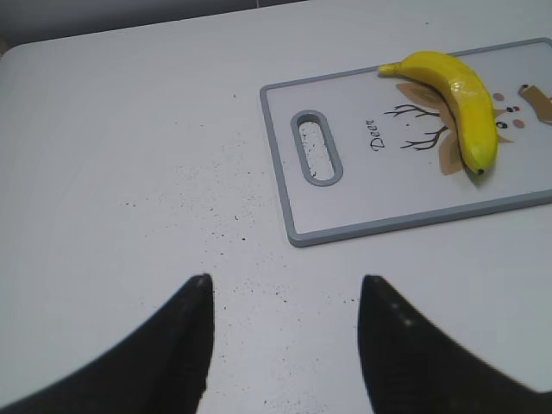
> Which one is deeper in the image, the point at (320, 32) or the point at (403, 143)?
the point at (320, 32)
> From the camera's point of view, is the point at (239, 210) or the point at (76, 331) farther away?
the point at (239, 210)
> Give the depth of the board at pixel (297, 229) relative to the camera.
37 centimeters
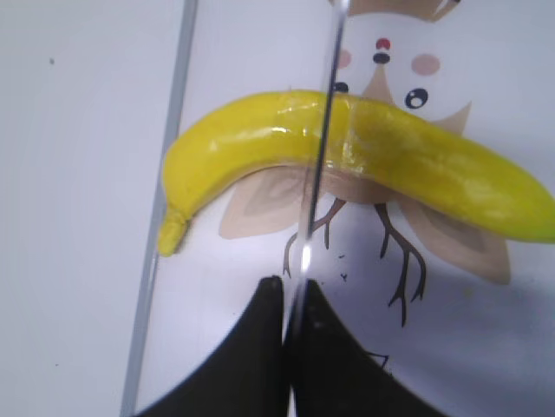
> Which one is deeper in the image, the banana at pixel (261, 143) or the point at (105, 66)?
the point at (105, 66)
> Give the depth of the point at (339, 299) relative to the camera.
19 centimeters
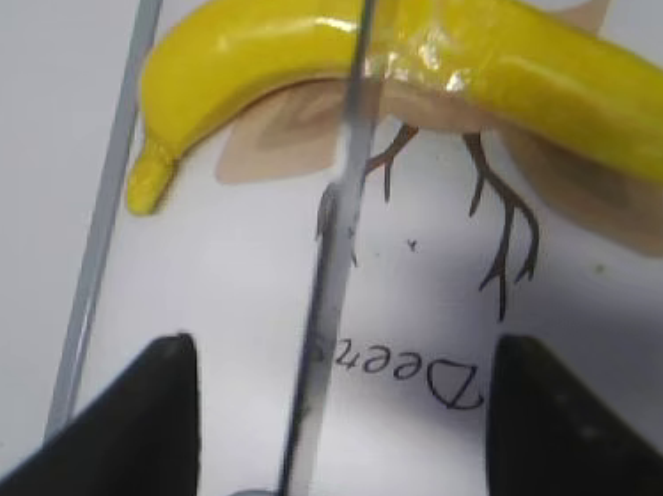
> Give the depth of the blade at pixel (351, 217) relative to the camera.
26 centimeters
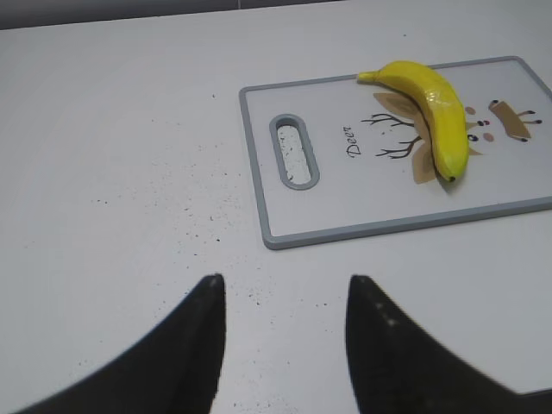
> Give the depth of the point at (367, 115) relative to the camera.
46 centimeters
